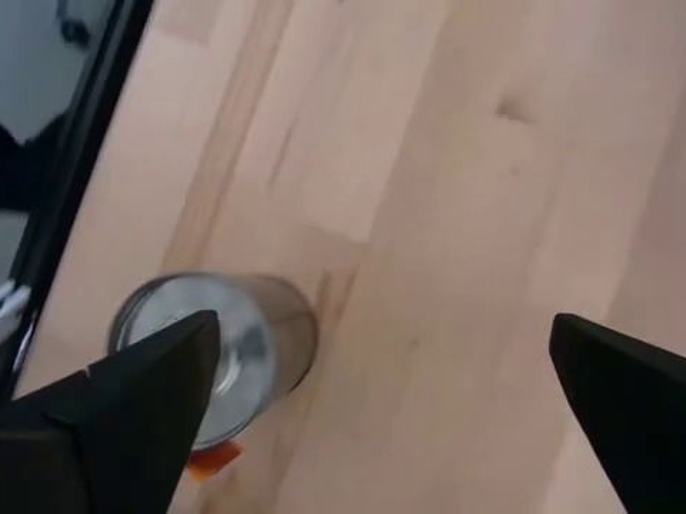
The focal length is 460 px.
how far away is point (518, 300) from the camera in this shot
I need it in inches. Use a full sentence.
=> As far as I can tell, point (518, 300) is 10.5 inches from the camera.
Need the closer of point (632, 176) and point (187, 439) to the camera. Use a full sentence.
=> Point (632, 176) and point (187, 439) differ in depth, and the closer of them is point (187, 439).
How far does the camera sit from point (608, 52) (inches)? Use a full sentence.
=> The scene depth at point (608, 52) is 10.5 inches.
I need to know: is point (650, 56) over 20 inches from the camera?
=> no
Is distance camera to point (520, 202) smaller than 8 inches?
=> no
